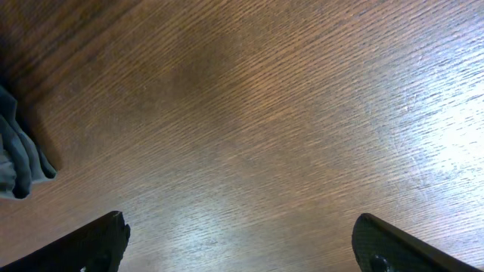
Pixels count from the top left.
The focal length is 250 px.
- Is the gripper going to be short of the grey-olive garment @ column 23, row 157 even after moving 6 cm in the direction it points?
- Yes
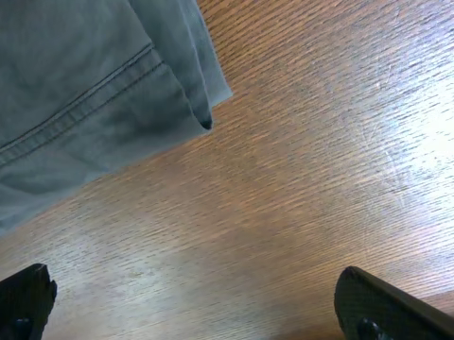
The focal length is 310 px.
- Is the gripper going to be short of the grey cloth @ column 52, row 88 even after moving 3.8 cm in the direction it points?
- Yes
